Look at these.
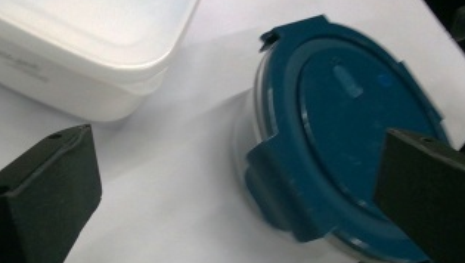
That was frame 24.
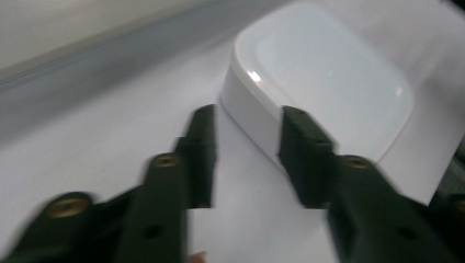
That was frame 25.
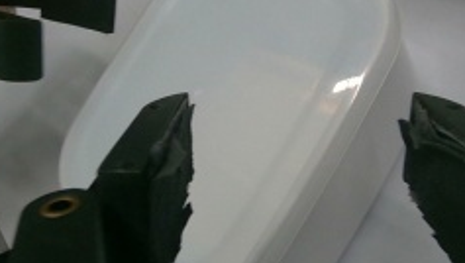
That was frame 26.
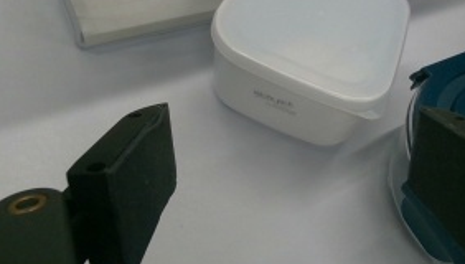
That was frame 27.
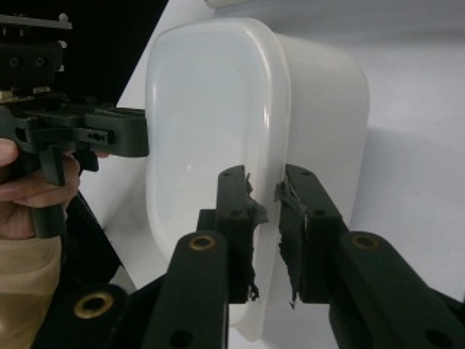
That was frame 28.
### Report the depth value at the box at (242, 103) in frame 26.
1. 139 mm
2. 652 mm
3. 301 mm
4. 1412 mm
1. 139 mm

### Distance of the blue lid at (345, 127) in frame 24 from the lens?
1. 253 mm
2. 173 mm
2. 173 mm

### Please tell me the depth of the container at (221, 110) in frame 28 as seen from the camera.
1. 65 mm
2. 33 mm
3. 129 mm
3. 129 mm

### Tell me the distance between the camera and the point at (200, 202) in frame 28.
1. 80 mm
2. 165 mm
2. 165 mm

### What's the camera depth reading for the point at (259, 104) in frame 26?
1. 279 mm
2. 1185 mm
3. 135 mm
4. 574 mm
3. 135 mm

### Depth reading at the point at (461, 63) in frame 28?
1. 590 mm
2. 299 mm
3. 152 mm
3. 152 mm

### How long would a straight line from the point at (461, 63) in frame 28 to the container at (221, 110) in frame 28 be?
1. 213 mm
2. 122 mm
2. 122 mm

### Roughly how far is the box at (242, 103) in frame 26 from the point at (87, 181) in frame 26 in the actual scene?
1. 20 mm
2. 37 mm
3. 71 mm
3. 71 mm

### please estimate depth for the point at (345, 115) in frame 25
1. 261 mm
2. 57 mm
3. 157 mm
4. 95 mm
3. 157 mm

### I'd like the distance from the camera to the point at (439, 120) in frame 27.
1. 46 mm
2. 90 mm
2. 90 mm

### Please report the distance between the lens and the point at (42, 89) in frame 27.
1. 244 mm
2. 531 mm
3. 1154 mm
1. 244 mm

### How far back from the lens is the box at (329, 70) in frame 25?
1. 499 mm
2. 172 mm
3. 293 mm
2. 172 mm

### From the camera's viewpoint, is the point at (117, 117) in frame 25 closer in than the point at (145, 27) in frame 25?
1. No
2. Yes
2. Yes

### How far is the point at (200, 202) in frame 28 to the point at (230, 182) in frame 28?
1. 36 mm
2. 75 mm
2. 75 mm

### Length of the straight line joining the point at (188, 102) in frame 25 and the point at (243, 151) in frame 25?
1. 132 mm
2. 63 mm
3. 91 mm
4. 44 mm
2. 63 mm

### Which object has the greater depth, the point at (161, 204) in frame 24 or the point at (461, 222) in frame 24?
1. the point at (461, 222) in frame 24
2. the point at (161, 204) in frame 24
2. the point at (161, 204) in frame 24

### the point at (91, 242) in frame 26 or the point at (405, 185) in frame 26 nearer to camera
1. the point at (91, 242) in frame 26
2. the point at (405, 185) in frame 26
1. the point at (91, 242) in frame 26

